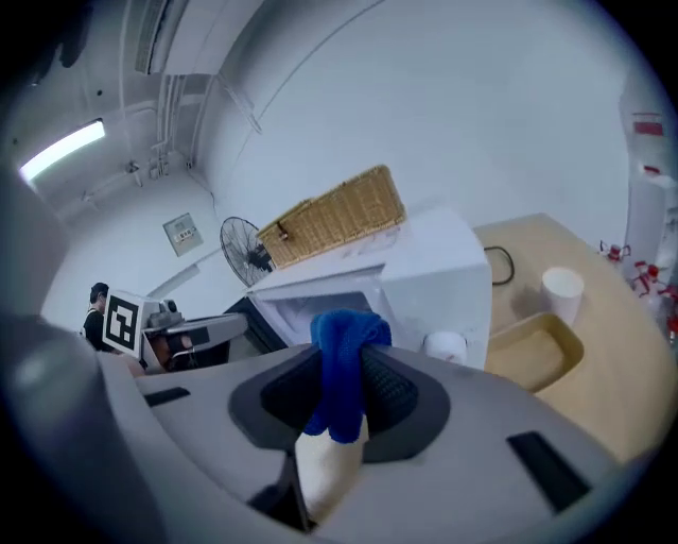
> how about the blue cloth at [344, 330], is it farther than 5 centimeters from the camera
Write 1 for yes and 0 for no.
1
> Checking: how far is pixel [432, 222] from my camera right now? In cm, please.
18.1 centimeters
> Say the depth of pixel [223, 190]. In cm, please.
190.3 centimeters
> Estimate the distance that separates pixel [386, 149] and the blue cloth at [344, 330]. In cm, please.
101.3 centimeters
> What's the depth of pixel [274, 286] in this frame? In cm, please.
27.3 centimeters
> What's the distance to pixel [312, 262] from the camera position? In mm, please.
274 millimeters
